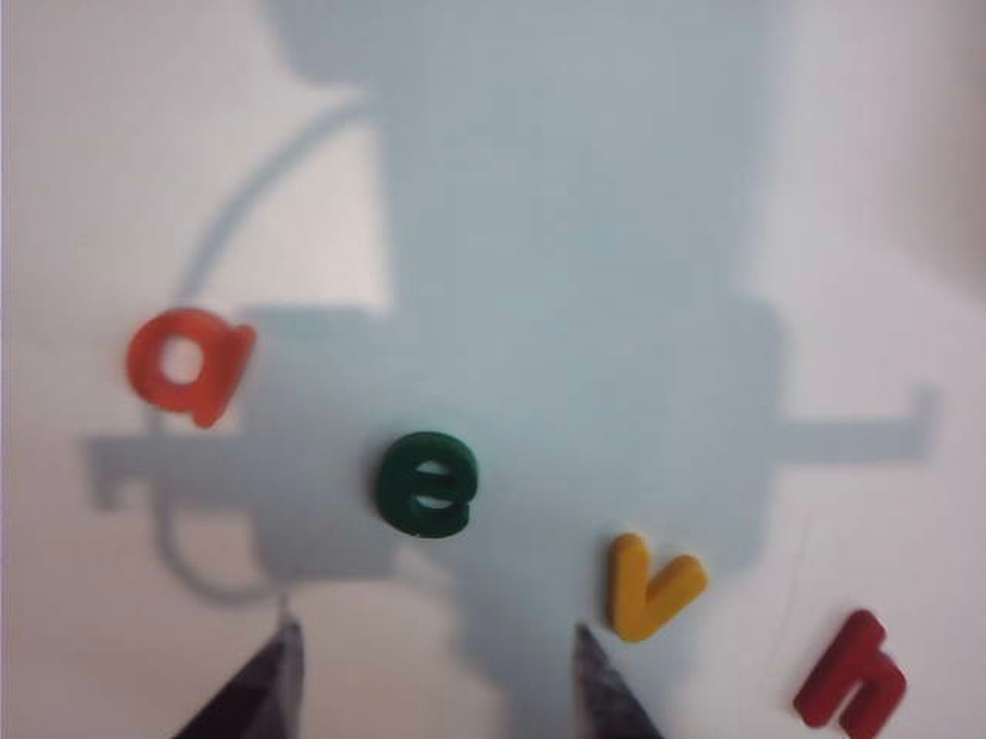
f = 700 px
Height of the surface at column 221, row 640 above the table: 0.0 cm
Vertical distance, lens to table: 14.4 cm
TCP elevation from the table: 6.2 cm
